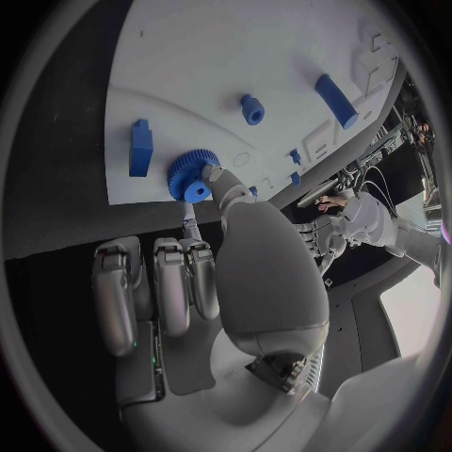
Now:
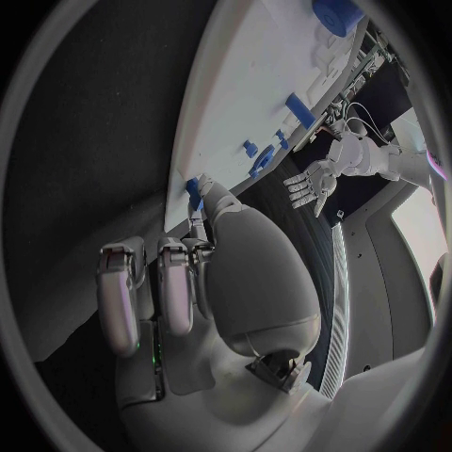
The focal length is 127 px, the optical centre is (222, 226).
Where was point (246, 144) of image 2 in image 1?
[245, 102]
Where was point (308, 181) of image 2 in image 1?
[314, 234]
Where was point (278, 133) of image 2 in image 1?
[293, 153]
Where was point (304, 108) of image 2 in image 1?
[343, 98]
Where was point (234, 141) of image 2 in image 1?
[222, 73]
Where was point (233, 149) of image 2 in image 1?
[219, 93]
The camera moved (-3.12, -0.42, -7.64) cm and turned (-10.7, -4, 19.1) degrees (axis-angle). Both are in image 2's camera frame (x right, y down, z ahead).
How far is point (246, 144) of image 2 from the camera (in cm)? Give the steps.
In image 1: (245, 102)
Lens distortion: too large to triangulate
Depth by eye ~ 13.0 cm
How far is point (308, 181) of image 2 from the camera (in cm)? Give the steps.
In image 1: (314, 234)
Lens distortion: too large to triangulate
Depth by eye ~ 33.8 cm
